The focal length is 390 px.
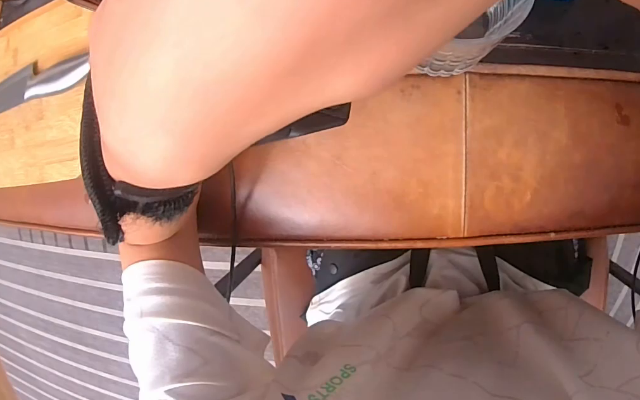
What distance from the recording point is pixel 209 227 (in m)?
0.309

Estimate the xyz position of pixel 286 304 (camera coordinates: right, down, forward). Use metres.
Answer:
(-0.057, 0.166, 0.606)

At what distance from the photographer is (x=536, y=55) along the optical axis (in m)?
0.238

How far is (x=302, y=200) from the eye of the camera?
11.56 inches

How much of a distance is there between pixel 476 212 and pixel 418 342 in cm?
16.9

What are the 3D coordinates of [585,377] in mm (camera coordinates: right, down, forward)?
(205, 152, 237)

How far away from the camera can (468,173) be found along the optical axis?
26.4cm

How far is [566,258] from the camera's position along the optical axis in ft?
1.633

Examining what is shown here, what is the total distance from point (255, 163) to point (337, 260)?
294 millimetres

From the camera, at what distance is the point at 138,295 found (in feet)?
0.745

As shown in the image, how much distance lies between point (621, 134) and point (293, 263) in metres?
0.486

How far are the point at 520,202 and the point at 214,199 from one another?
237mm

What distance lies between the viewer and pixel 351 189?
283 mm

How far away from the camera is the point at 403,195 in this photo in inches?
10.87

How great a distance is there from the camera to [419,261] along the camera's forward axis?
486 mm

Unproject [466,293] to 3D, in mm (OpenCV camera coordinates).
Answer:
(178, 120, 450)
